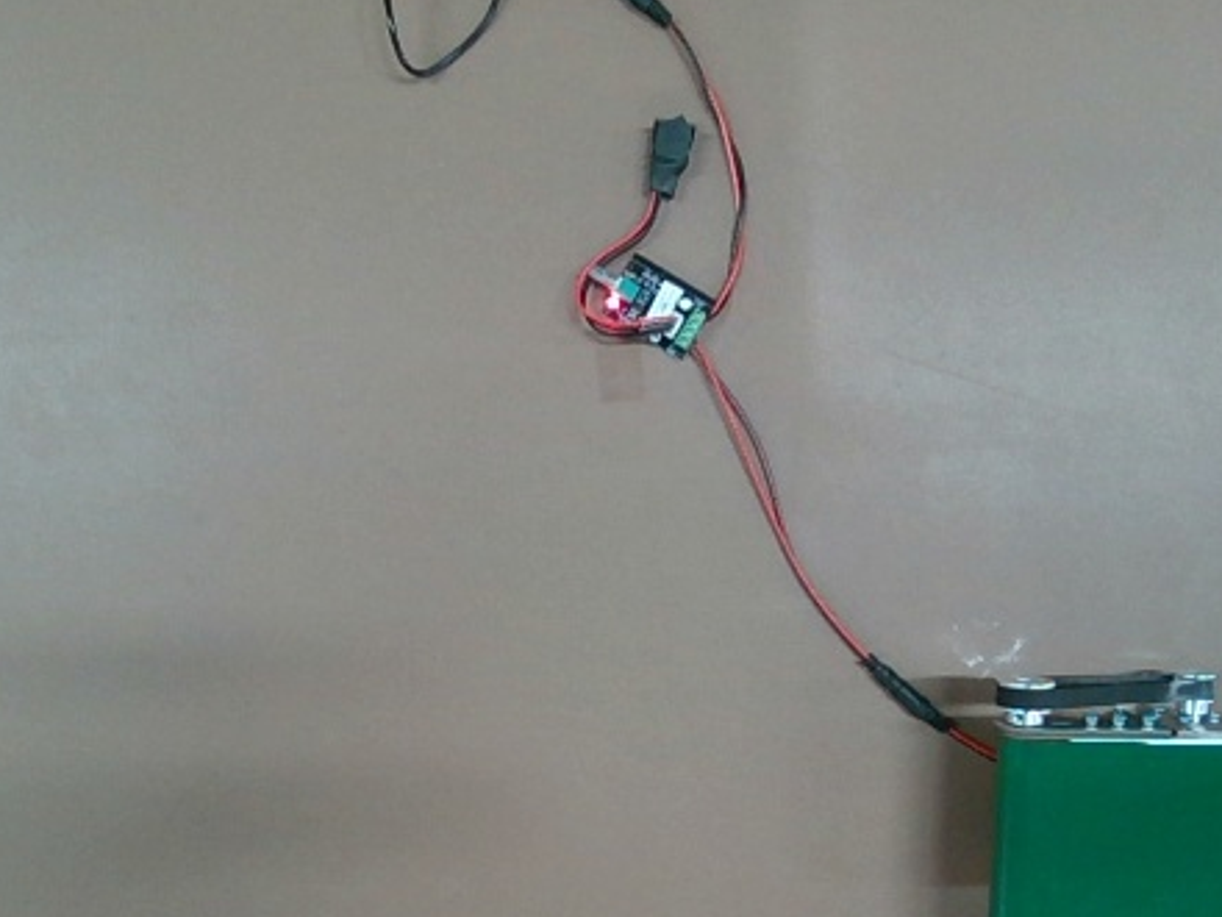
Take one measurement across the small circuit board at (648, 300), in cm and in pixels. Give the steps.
Physical size ~ 5.0 cm
Opposite edges: (615, 280), (698, 330)
Size in pixels = sqrt((698 - 615)**2 + (330 - 280)**2) = 97 px
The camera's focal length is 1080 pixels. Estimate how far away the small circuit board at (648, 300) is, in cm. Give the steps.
Depth = focal length * physical size / size in pixels = 1080 * 5.0 / 97 = 55.7 cm
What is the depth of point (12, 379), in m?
0.560
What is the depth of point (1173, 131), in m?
0.557
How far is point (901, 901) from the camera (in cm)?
59.9
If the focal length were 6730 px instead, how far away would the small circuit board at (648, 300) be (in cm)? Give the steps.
Depth = focal length * physical size / size in pixels = 6730 * 5.0 / 97 = 346.9 cm
